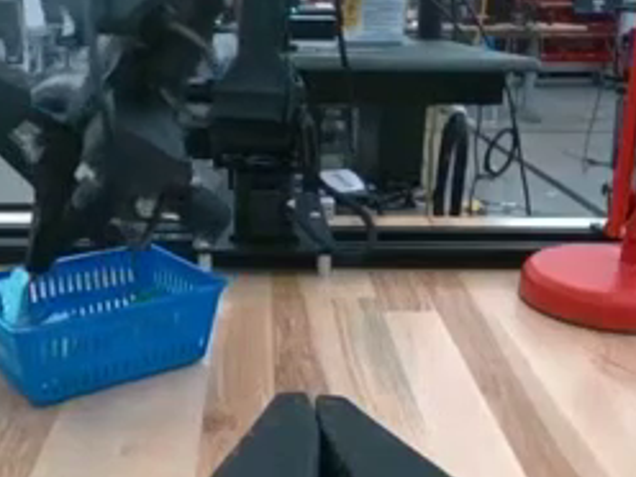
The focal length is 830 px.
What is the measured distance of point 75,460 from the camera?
1.431ft

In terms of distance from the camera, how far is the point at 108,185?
0.501m

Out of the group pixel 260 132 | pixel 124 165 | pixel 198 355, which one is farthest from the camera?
pixel 260 132

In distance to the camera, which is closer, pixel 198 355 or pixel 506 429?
pixel 506 429

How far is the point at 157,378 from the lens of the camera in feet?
1.759

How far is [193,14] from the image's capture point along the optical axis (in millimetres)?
479

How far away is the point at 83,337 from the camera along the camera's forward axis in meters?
0.486

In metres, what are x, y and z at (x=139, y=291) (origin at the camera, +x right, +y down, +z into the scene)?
(-0.136, 0.040, 0.624)

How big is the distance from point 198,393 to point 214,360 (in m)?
0.049

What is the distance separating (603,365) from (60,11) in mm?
415

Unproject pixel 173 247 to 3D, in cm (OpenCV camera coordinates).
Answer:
(-13.3, 0.9, 75.2)

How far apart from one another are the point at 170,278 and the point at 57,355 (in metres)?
0.140

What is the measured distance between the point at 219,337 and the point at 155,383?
0.086 metres

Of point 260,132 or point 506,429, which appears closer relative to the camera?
point 506,429

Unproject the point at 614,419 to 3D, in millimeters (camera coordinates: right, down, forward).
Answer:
(175, 109, 510)

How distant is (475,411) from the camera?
1.672 ft

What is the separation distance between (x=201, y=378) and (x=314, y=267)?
239 millimetres

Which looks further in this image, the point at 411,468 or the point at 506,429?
the point at 506,429

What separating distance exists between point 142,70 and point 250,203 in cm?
28.2

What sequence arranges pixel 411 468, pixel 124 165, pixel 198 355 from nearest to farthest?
pixel 411 468, pixel 124 165, pixel 198 355

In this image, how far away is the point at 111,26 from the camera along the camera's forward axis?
0.426 metres

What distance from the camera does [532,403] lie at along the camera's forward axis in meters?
0.524

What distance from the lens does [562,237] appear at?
0.826 meters
